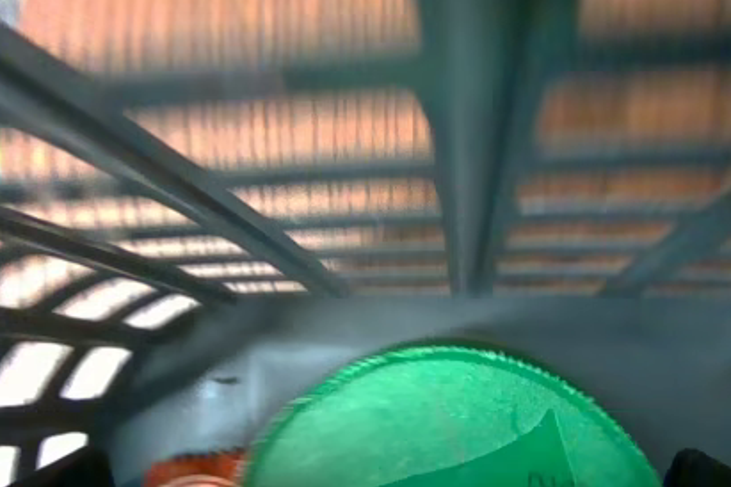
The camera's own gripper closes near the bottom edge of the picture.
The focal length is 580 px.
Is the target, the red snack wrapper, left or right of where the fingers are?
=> left
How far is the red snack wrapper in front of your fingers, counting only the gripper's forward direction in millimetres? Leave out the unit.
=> 42
